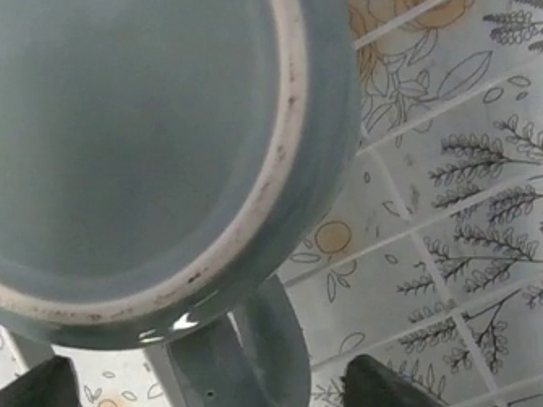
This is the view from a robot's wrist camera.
The grey-blue mug at pixel (x=86, y=83) has a depth from the camera of 13 centimetres.
Relative to the camera, the spot at (x=433, y=67) sits at a depth of 24 centimetres.
Of the spot at (x=21, y=185) and the spot at (x=371, y=164), nearest the camera position is the spot at (x=21, y=185).
The distance from the camera to the spot at (x=537, y=5) is 23 centimetres.
The spot at (x=224, y=402) is at a depth of 13 centimetres.
Seen from the camera, the spot at (x=167, y=187) lies at a depth of 13 centimetres.
The vector from the spot at (x=224, y=402) to the spot at (x=433, y=67) has a length of 15 centimetres.
